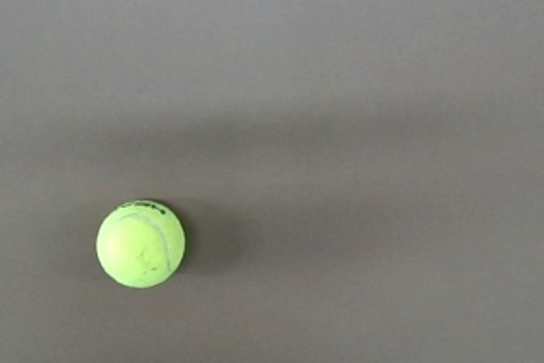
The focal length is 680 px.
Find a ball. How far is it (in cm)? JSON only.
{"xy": [138, 246], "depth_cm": 48.1}
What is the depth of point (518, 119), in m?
0.533
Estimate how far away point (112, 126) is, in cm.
53.0
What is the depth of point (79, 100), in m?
0.525
